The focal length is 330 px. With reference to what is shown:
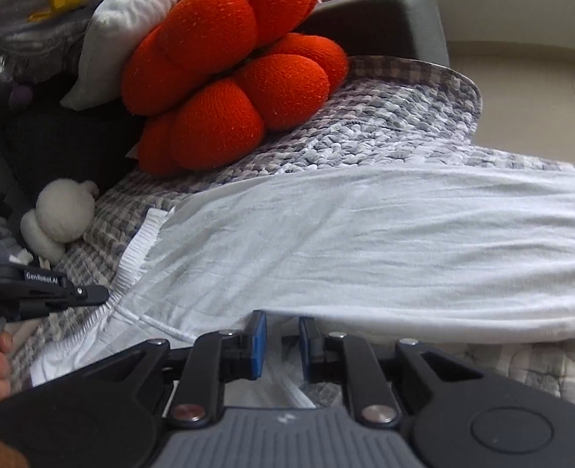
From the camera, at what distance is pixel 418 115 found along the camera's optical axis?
0.397 metres

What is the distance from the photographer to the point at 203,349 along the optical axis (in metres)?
0.084

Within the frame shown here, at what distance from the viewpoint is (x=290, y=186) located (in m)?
0.276

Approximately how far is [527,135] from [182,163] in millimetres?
1030

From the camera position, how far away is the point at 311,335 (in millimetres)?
104

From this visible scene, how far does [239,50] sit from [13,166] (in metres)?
0.513

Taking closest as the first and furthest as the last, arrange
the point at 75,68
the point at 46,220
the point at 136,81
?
the point at 136,81 → the point at 46,220 → the point at 75,68

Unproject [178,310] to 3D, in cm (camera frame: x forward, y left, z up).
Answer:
(22.1, 7.8, -5.5)

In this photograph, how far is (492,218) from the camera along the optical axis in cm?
17.7

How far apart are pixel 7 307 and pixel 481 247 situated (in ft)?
1.136

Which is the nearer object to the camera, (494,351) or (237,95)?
(494,351)

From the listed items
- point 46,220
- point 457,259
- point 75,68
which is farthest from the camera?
point 75,68

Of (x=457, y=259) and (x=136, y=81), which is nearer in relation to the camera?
(x=457, y=259)

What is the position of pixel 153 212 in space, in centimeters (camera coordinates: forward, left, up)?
(33.8, 14.7, 2.4)

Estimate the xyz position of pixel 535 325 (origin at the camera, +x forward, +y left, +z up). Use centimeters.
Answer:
(11.6, -11.7, -4.2)

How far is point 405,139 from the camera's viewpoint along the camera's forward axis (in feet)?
1.039

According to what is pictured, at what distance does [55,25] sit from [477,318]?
640mm

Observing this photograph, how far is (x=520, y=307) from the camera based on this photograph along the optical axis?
13.0 cm

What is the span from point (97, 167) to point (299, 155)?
44.4cm

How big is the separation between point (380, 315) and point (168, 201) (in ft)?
0.969

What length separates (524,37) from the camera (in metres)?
1.164

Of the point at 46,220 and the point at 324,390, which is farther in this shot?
the point at 46,220

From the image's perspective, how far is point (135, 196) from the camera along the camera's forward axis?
1.450 ft
